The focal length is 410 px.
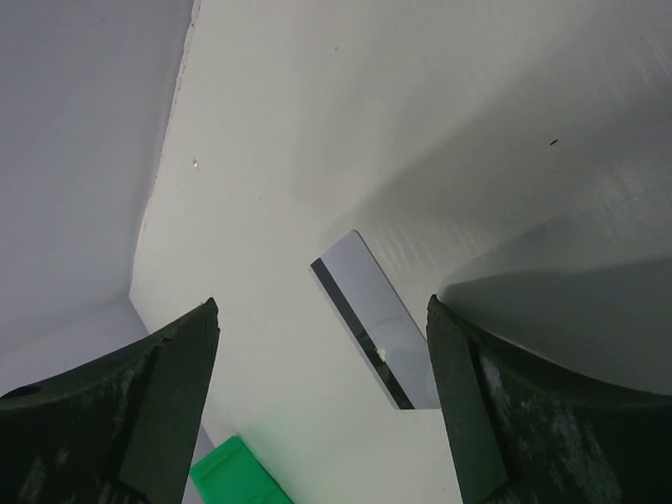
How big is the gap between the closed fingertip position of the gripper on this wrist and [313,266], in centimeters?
6.2

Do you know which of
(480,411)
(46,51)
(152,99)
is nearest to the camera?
(480,411)

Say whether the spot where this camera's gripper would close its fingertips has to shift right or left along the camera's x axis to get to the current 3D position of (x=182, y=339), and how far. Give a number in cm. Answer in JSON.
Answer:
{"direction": "left", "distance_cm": 3.7}

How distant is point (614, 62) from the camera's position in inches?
3.22

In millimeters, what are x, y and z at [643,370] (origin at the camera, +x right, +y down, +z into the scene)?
(78, 30, 104)

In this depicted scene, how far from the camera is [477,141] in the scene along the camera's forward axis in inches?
4.40

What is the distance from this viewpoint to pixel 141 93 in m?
0.24

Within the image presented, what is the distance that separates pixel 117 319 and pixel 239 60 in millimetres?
908

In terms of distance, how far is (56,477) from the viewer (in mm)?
64

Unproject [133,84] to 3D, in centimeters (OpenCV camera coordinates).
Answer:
(-11.5, -9.6, 23.0)

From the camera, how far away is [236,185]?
23.6 centimetres

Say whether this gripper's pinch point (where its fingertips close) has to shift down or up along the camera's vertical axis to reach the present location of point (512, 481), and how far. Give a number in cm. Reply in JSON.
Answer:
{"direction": "down", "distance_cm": 2.3}

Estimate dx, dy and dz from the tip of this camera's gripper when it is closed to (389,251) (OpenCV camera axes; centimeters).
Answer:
(2.5, -2.1, 1.1)

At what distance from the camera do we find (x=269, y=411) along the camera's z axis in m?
0.40

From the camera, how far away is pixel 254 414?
0.46 metres

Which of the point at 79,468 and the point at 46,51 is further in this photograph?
the point at 46,51

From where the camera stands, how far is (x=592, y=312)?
108 mm

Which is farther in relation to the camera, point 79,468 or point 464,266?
point 464,266

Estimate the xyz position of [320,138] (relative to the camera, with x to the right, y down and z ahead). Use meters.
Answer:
(-0.007, -0.045, 0.161)

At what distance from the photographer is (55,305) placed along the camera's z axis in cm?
62.7

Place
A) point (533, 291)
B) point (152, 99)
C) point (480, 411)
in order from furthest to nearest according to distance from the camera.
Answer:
1. point (152, 99)
2. point (533, 291)
3. point (480, 411)

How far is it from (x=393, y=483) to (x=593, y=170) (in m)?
0.23

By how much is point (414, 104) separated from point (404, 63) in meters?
0.01

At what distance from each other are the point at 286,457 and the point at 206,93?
0.37 meters

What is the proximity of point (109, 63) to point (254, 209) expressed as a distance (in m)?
0.10

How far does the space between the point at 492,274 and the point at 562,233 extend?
1.05 inches

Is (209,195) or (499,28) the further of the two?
(209,195)
